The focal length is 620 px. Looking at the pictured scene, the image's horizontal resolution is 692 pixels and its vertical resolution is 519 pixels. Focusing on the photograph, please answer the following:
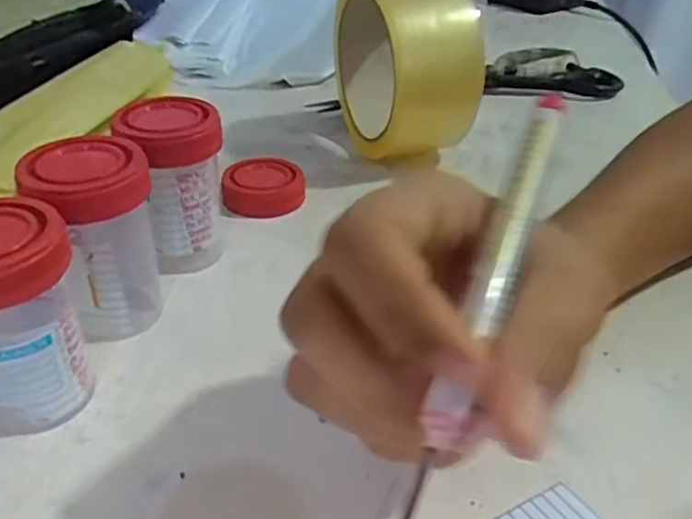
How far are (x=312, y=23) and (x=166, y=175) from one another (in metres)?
0.69

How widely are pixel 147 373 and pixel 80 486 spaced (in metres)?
0.05

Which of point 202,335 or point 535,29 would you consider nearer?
point 202,335

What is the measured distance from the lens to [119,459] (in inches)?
7.60

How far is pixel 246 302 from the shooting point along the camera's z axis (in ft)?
0.86

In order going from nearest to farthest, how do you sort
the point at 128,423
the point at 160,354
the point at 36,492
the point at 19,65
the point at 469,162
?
1. the point at 36,492
2. the point at 128,423
3. the point at 160,354
4. the point at 19,65
5. the point at 469,162

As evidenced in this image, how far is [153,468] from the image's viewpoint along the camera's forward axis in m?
0.19

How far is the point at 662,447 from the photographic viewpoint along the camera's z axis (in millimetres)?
205

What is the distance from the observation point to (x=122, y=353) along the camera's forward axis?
0.763 feet

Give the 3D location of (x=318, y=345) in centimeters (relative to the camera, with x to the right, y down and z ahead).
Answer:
(-0.6, 1.9, 14.0)

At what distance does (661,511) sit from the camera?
18.6 cm

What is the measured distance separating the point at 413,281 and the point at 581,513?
0.10m

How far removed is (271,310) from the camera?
254 mm

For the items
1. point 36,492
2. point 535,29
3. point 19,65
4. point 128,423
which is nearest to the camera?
point 36,492

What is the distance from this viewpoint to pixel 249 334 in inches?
9.66

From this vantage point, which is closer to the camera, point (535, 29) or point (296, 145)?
point (296, 145)

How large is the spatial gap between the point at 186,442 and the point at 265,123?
0.851 feet

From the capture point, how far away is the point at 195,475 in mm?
189

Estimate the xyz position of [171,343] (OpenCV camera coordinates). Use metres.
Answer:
(-0.068, 0.033, 0.239)

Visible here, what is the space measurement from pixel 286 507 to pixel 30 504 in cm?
7.6

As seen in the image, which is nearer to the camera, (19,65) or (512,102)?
(19,65)

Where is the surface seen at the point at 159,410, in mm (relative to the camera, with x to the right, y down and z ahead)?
(-64, 52, 211)

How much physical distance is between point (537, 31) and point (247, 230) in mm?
477
